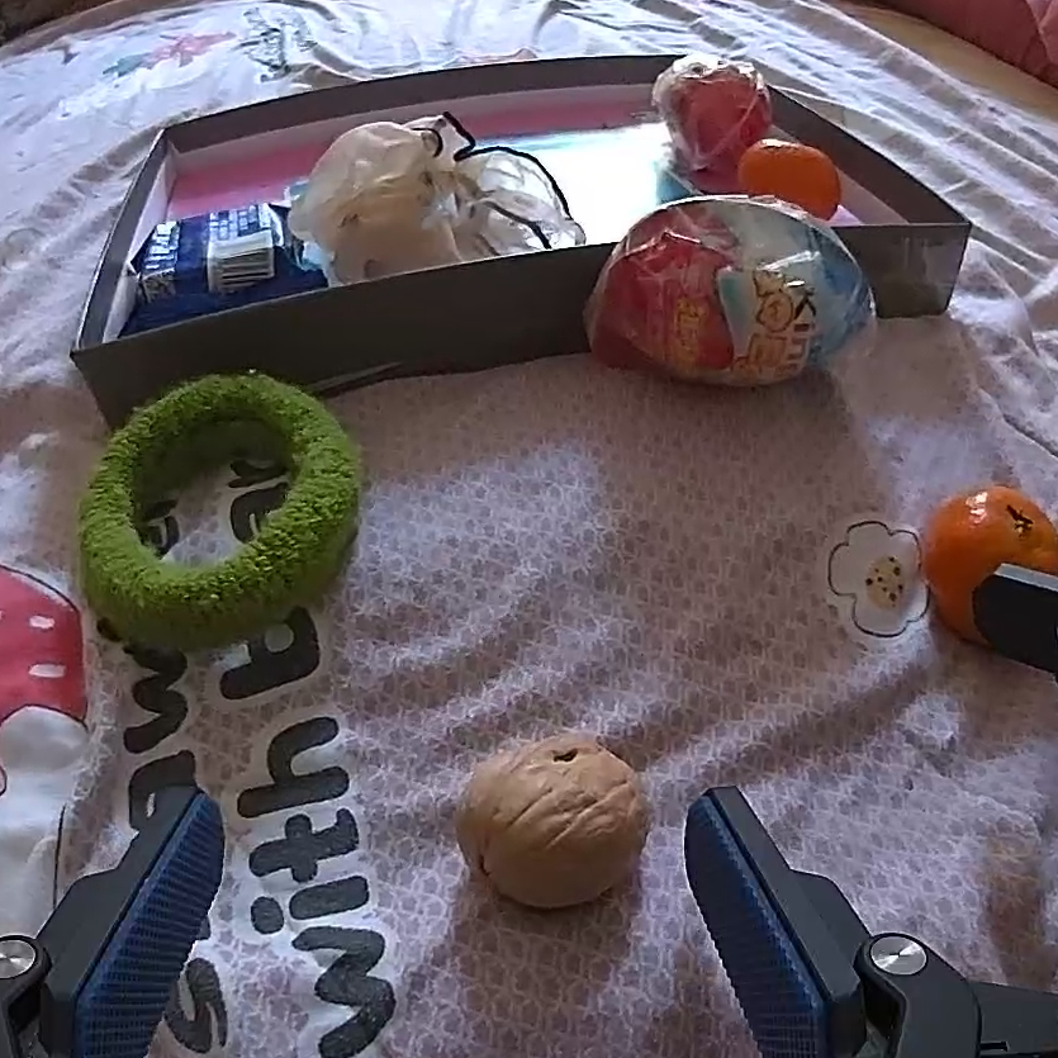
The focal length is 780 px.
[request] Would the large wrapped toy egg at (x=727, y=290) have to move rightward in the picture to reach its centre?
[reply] no
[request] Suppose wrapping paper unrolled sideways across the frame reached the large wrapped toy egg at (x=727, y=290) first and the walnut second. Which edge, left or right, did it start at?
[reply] right
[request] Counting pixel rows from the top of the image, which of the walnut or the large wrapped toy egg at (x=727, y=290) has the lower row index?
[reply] the large wrapped toy egg
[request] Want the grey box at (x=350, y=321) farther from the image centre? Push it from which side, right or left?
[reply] right
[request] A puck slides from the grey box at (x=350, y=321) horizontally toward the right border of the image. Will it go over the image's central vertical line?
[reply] yes
